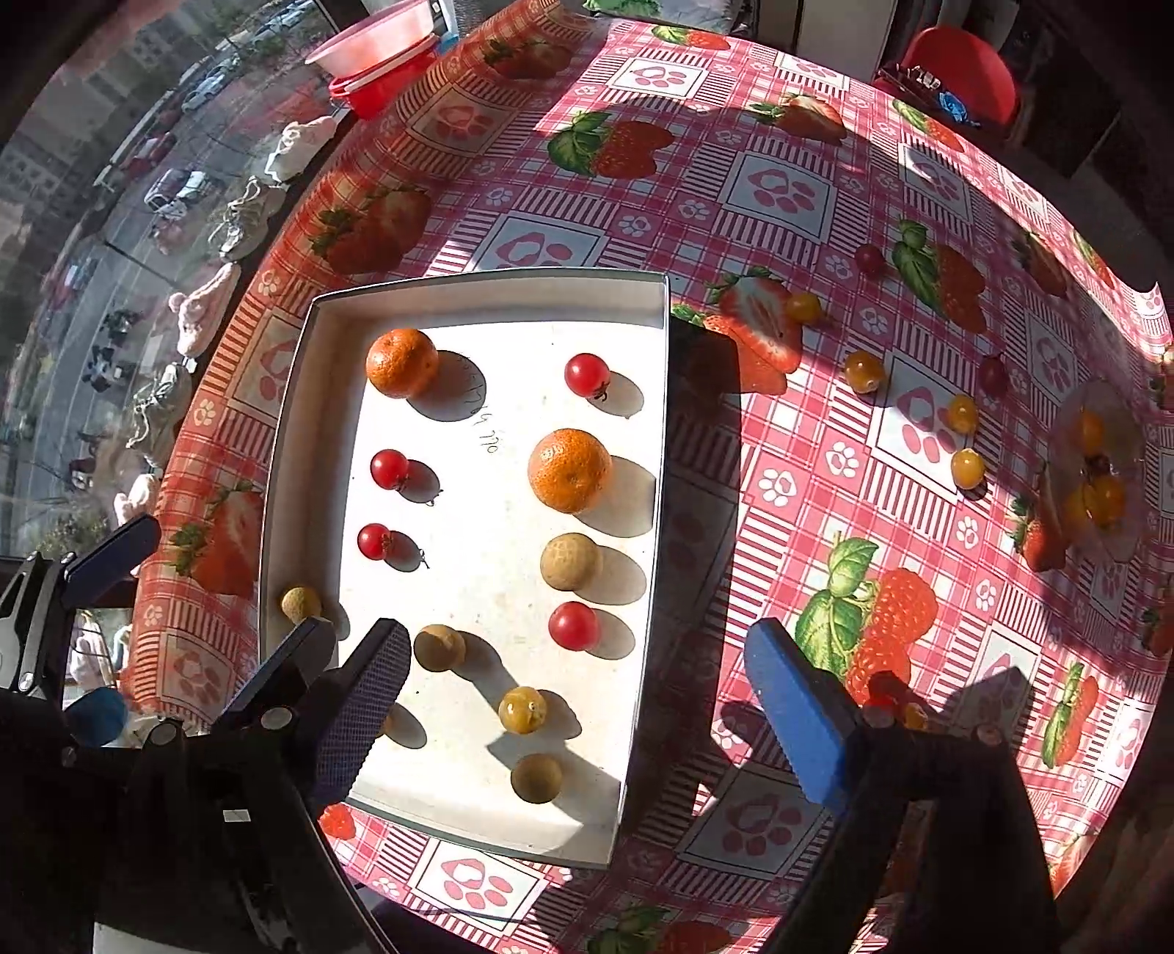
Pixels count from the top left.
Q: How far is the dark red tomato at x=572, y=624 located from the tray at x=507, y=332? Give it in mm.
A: 156
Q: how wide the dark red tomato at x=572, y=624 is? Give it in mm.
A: 23
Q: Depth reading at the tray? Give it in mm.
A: 234
